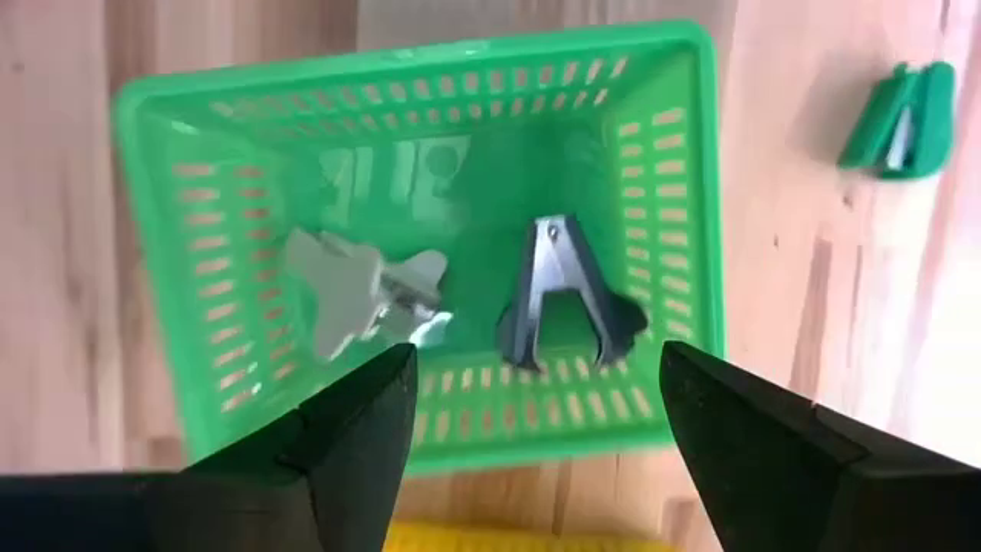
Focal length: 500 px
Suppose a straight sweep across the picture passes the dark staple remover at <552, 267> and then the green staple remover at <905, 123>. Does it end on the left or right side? Right.
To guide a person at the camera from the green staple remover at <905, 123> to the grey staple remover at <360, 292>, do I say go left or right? Left.
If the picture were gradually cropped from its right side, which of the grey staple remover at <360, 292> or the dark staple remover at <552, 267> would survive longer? The grey staple remover.
